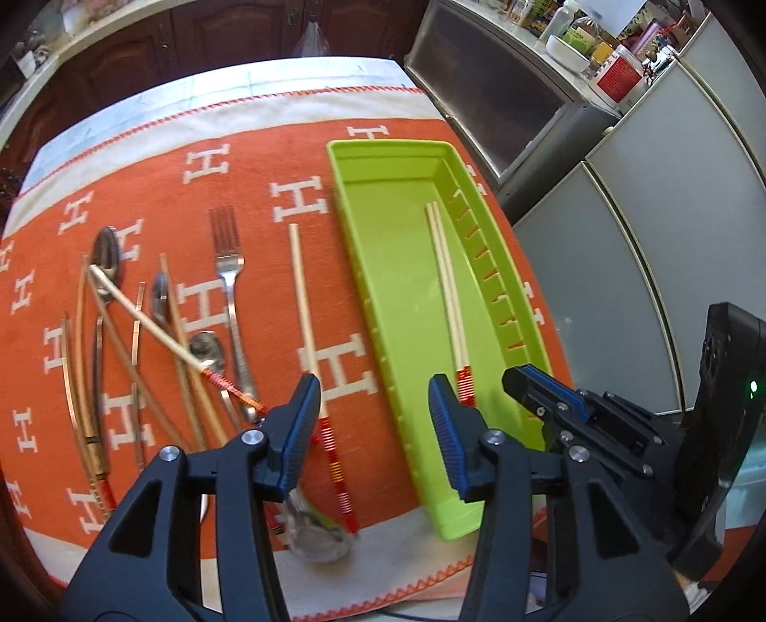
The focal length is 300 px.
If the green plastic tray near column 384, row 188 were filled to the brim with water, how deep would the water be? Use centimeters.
4.5
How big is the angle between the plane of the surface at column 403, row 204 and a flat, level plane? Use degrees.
1
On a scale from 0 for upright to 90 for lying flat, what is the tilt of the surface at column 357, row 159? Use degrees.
12
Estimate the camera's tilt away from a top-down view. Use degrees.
23
